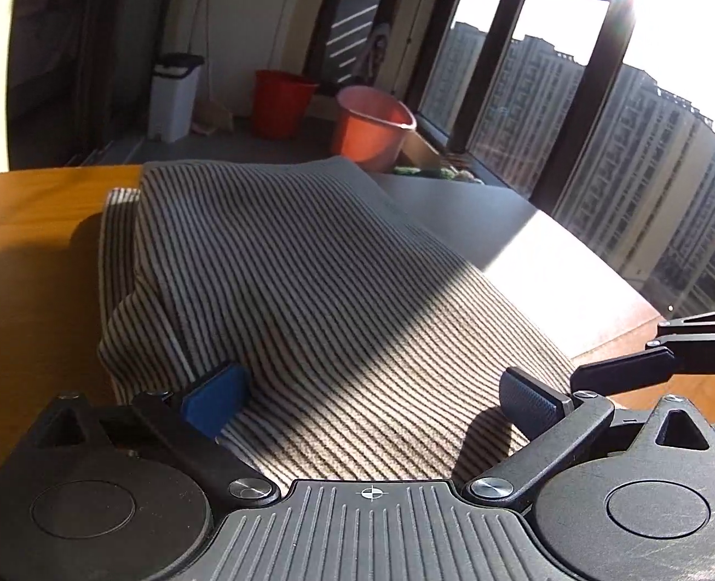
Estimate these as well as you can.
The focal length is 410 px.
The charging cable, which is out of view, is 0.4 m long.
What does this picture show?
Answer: A gripper is positioned over striped fabric on a sunlit wooden table, with buckets and a white bin behind it and tall buildings outside the windows.
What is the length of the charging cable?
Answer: 0.4 m
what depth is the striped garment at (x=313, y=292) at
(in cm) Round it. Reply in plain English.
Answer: 17 centimeters.
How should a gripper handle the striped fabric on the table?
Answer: Pinch it gently by an edge or fold and lift slowly so it doesn't snag or bunch up.
